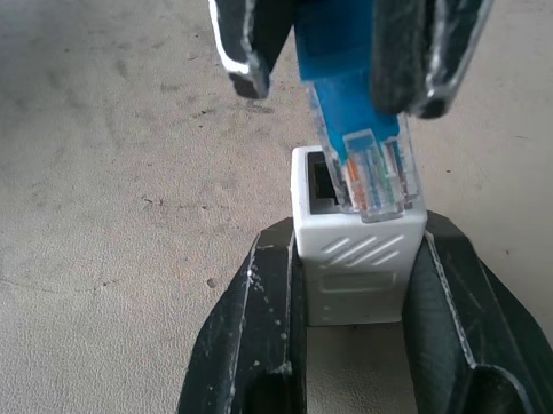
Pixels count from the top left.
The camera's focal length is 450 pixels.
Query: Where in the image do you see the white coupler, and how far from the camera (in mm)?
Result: (355, 267), 74 mm
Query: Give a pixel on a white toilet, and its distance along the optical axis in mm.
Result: I can't tell, because I don't see any white toilet.
